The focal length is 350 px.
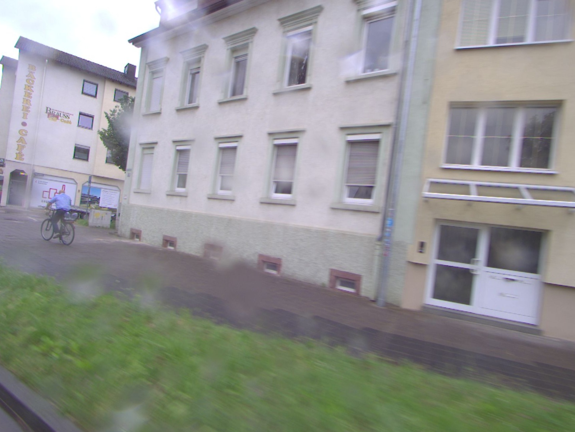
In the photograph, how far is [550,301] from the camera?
722 centimetres

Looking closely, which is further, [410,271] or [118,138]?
[118,138]

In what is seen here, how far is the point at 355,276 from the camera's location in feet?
29.7

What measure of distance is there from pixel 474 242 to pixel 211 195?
863 cm

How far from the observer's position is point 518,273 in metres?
7.58

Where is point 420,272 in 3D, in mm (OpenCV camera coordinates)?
(3115, 1268, 8227)

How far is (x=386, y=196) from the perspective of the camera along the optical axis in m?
8.80

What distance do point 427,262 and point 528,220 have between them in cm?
219

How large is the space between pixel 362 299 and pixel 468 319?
7.65 ft

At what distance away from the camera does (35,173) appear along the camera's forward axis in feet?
97.6

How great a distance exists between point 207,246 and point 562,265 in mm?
10099

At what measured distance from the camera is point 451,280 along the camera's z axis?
802cm

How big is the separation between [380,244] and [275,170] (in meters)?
4.35

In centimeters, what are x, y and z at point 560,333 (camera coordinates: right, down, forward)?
(554, 229, 709)

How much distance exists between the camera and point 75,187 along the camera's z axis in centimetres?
3177

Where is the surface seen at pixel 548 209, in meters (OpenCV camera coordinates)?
(5.38, -0.13, 7.26)

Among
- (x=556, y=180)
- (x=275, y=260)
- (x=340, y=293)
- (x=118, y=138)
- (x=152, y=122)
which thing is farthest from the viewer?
(x=118, y=138)

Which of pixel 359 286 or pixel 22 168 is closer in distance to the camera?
pixel 359 286

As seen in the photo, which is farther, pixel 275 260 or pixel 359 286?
pixel 275 260

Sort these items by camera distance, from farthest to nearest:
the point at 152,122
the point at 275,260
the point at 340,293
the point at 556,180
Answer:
the point at 152,122 → the point at 275,260 → the point at 340,293 → the point at 556,180

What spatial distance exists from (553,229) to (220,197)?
948 cm

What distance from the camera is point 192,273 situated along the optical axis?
912cm

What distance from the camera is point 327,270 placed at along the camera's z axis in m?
9.57
